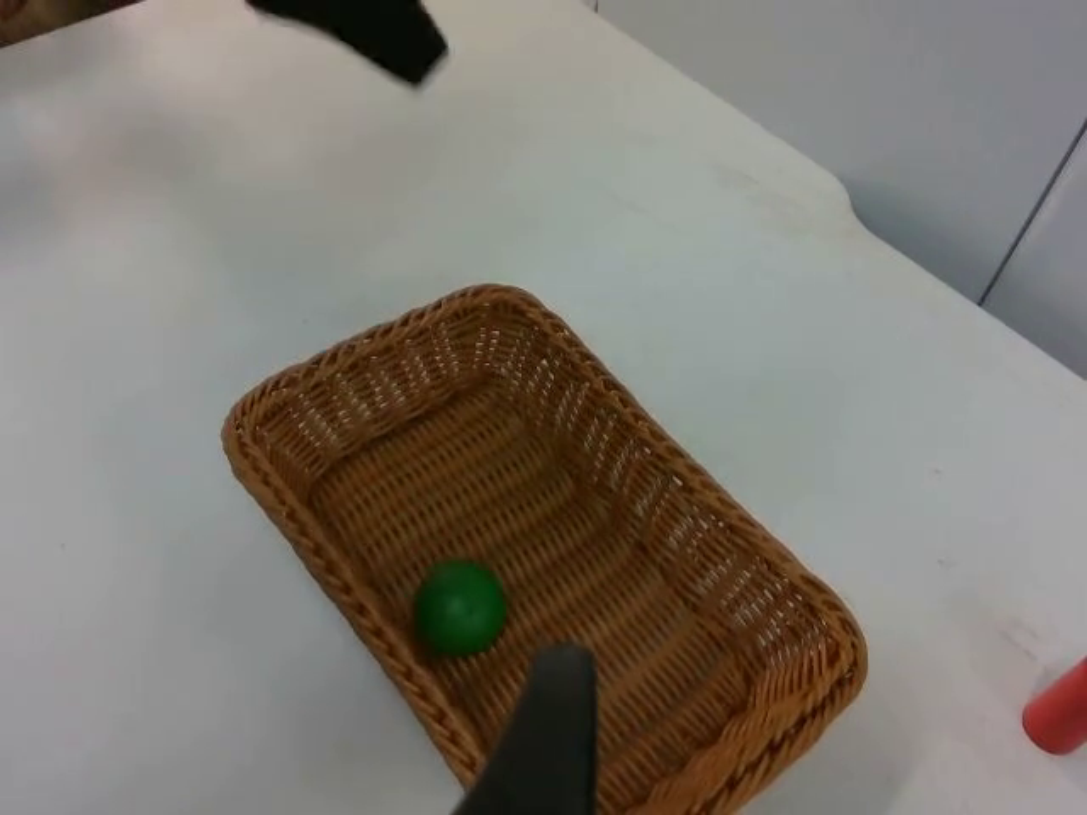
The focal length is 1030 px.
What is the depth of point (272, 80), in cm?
79.3
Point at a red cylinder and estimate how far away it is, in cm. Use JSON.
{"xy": [1057, 707], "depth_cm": 49.6}
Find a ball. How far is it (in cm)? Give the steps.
Position in the image: (457, 607)
Opposite edges: (460, 559), (460, 657)
Size in the image = 657 - 559 = 98 px
Real size ~ 4.6 cm
Depth = focal length * real size / size in the image = 1030 * 4.6 / 98 = 48.3 cm
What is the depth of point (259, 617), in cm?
51.7
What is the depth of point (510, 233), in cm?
71.5
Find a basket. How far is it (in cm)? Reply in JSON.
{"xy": [731, 561], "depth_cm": 51.4}
